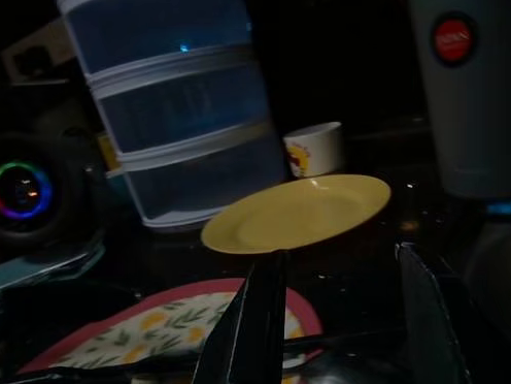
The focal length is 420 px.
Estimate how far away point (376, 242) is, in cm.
38.2
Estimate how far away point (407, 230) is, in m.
0.390
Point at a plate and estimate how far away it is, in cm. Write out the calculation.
Position in the image: (297, 214)
Edge pixels: (202, 239), (390, 189)
Size in pixels = √((390 − 202)² + (239 − 189)²) = 195 px
Actual size ≈ 21.3 cm
Depth = focal length × actual size ÷ size in pixels = 420 × 21.3 ÷ 195 = 45.9 cm
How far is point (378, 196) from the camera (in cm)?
45.8
